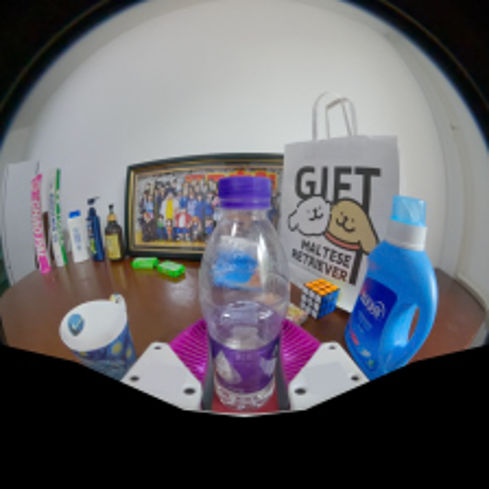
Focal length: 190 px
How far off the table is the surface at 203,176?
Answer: Approx. 275 mm.
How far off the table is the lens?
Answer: Approx. 233 mm.
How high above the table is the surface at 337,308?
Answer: Approx. 0 mm.
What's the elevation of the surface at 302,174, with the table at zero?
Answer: Approx. 272 mm.
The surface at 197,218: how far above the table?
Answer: Approx. 137 mm.
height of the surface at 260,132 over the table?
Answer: Approx. 432 mm.
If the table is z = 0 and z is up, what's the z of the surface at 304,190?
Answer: Approx. 237 mm.
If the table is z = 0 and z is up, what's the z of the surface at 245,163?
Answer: Approx. 318 mm.
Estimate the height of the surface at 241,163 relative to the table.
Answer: Approx. 317 mm.
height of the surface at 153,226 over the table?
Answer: Approx. 112 mm.
